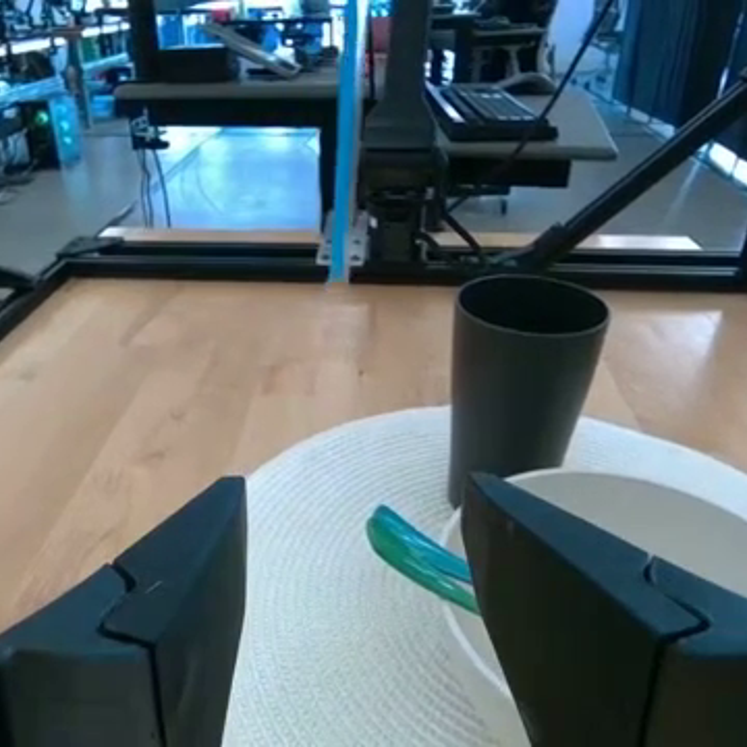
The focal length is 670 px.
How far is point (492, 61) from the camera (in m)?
2.87
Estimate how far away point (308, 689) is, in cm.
30.0
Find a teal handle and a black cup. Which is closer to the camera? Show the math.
Teal handle: pixel (403, 557), depth ≈ 25.0 cm
Black cup: pixel (505, 438), depth ≈ 34.7 cm
Depths: 25.0 < 34.7
Answer: teal handle
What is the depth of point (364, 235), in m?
0.75
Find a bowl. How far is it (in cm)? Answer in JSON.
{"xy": [685, 530], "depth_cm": 30.6}
